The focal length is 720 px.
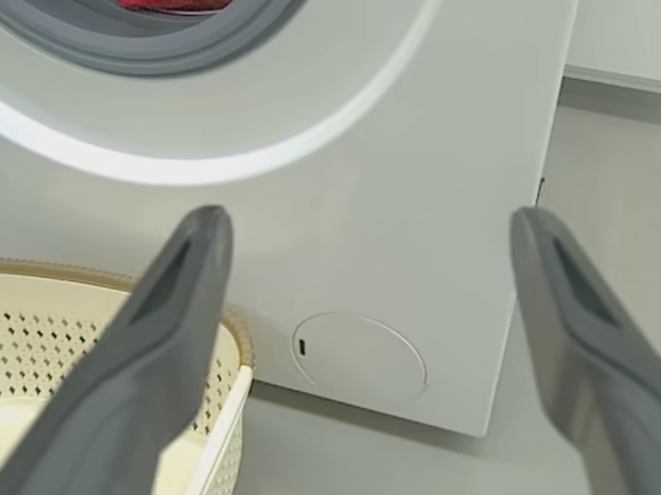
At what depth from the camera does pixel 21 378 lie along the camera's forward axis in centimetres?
58.5

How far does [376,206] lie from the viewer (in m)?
0.450

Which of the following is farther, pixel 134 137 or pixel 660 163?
pixel 660 163

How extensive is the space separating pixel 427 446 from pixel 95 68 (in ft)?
1.267

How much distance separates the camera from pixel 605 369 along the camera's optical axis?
0.290 ft

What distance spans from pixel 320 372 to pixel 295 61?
0.840 ft

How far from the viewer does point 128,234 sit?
0.527 metres

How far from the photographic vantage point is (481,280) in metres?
0.464

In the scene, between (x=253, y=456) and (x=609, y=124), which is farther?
(x=609, y=124)

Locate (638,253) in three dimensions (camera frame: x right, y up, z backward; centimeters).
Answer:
(34.2, -0.5, -78.0)

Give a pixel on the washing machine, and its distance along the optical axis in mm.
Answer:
(371,119), 412 mm

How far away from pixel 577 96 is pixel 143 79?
779mm

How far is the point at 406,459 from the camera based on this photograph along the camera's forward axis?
0.575m

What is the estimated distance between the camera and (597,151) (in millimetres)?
940

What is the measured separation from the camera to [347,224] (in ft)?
1.524

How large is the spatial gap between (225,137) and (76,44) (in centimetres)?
11.4

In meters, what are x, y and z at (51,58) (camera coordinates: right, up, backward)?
(-0.189, 0.129, -0.475)
